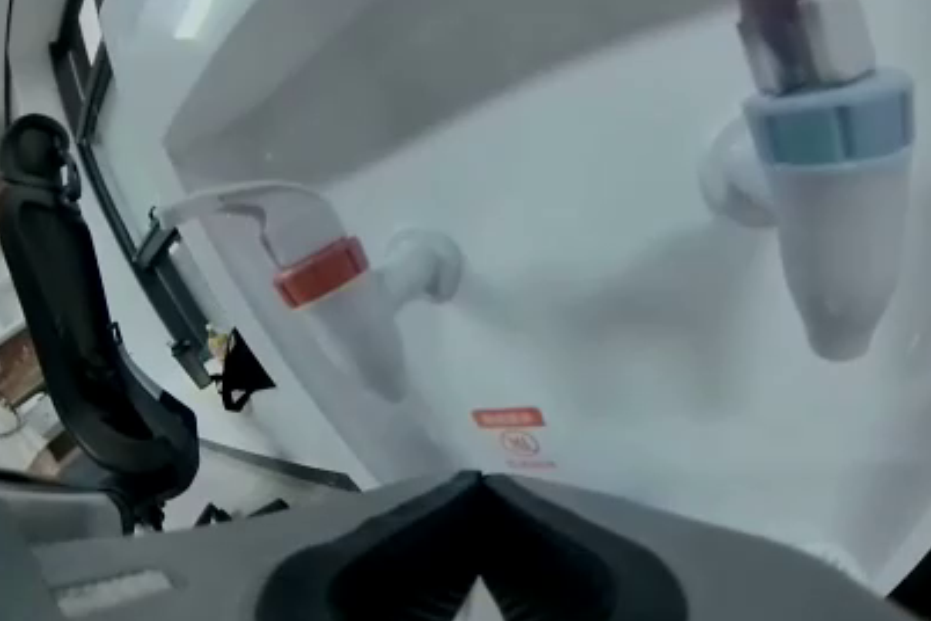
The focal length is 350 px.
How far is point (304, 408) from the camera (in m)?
0.15
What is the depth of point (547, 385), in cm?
13.1
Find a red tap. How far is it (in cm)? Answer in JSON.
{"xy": [339, 272], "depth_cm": 8.1}
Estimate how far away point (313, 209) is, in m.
0.08
